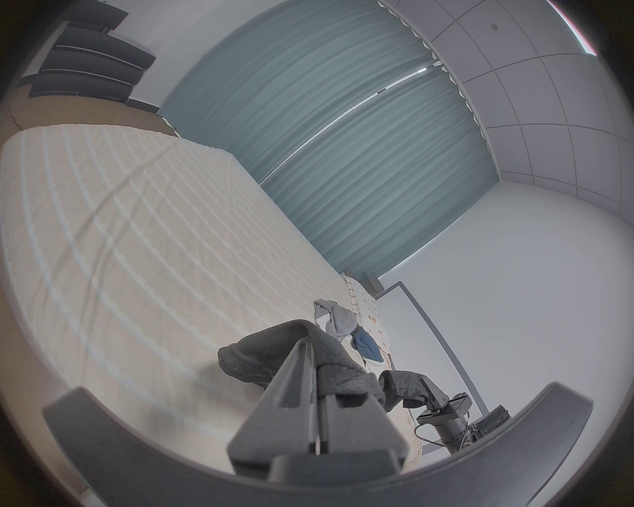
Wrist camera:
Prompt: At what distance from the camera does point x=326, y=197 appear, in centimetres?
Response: 164.3 cm.

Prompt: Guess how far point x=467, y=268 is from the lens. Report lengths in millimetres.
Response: 1239 mm.

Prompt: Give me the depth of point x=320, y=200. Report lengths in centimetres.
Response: 165.5 cm.

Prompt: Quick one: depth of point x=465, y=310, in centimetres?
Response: 100.7 cm.

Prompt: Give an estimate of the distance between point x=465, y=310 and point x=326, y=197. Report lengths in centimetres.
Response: 156.7 cm.

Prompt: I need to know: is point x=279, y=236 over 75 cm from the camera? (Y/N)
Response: Y.

